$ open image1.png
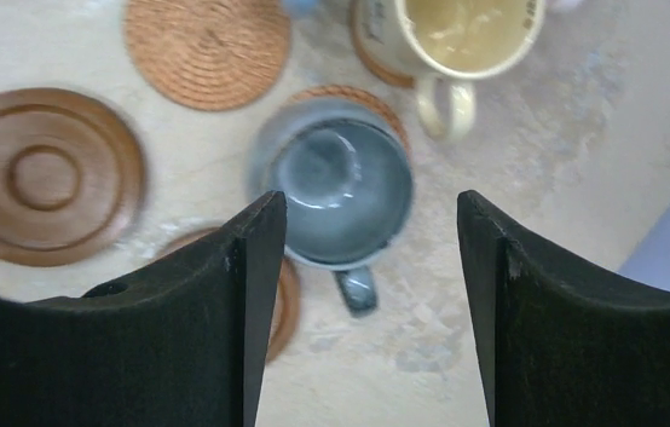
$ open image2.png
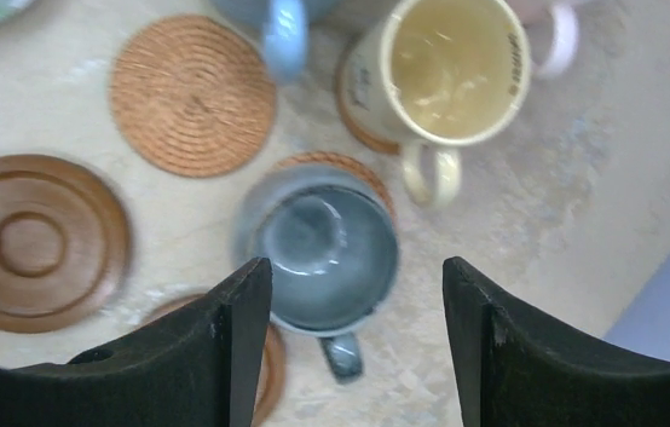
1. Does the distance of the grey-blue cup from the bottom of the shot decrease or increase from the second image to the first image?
increase
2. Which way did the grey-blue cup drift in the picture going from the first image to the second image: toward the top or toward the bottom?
toward the bottom
